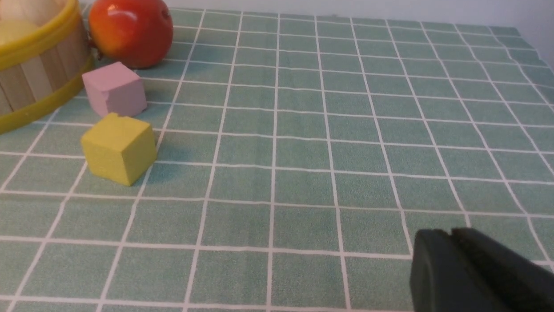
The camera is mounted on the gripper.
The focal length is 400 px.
Who's farther from the camera here, the surface at (459, 50) or the surface at (415, 159)? surface at (459, 50)
Who's farther from the camera here, the surface at (270, 36) or the surface at (294, 101)? surface at (270, 36)
Who's farther from the camera here, the surface at (293, 177) or the surface at (462, 81)? surface at (462, 81)
How far apart are the surface at (415, 159) and the surface at (270, 36) in real space, point to point? Answer in inches. 9.8
Camera distance of the surface at (159, 100)? Answer in inches. 15.2
